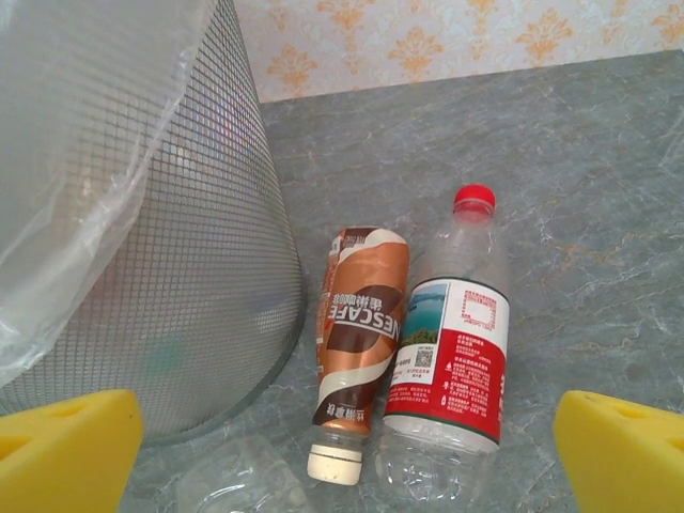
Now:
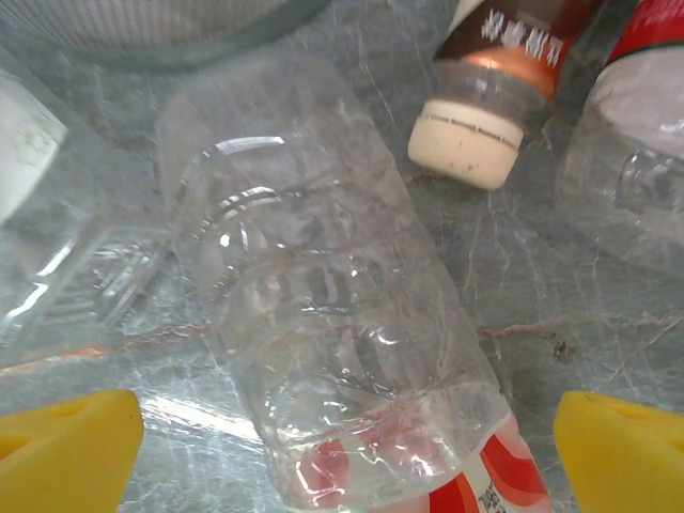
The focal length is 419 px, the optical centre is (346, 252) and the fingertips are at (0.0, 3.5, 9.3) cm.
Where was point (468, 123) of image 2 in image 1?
[330, 455]
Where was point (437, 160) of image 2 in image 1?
[319, 475]
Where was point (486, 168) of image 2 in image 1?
[343, 475]
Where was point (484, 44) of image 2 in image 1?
[329, 417]
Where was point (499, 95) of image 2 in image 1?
[344, 439]
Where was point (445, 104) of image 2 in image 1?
[319, 446]
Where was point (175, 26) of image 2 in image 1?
[182, 425]
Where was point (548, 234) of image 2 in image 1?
[395, 504]
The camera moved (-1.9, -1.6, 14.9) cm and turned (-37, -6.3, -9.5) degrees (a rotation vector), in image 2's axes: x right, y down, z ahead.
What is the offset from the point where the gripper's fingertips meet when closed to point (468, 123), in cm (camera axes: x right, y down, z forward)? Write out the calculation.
Match in image 1: (330, 455)
Lens distortion: small
Without the rotation = (330, 455) rotated by (37, 6.3, 9.5) degrees = (368, 169)
Shift in x = 368 − 468 = -100 px
Pixels from centre = 368 − 346 = 22 px
Depth = (focal length × move right − pixels from centre × move ahead) ÷ shift = (419 × (-1.9) − 22 × 14.9) ÷ (-100) = (-796.1 − 327.8) ÷ (-100) = -1123.9 ÷ (-100) = 11.2 cm
Right of the camera = (x − centre x) × depth ÷ focal length = (468 − 346) × 11.2 ÷ 419 = 3.3 cm
Down from the camera = (y − centre y) × depth ÷ focal length = (123 − 252) × 11.2 ÷ 419 = -3.4 cm
From the fingertips = (right, down, depth) − fingertips = (3.3, -3.4, 11.2) − (0.0, 3.5, 9.3) = (3.3, -6.9, 1.9) cm
If I closed now, would that point be between the fingertips? no
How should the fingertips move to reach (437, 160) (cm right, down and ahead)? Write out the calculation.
Match in image 1: (319, 475)
Lens distortion: small
Without the rotation = (319, 475) rotated by (37, 6.3, 9.5) degrees = (356, 184)
Shift in x = 356 − 437 = -81 px
Pixels from centre = 356 − 346 = 10 px
Depth = (focal length × move right − pixels from centre × move ahead) ÷ shift = (419 × (-1.9) − 10 × 14.9) ÷ (-81) = (-796.1 − 149) ÷ (-81) = -945.1 ÷ (-81) = 11.7 cm
Right of the camera = (x − centre x) × depth ÷ focal length = (437 − 346) × 11.7 ÷ 419 = 2.5 cm
Down from the camera = (y − centre y) × depth ÷ focal length = (160 − 252) × 11.7 ÷ 419 = -2.6 cm
From the fingertips = (right, down, depth) − fingertips = (2.5, -2.6, 11.7) − (0.0, 3.5, 9.3) = (2.5, -6.1, 2.4) cm
If I closed now, would that point be between the fingertips? no
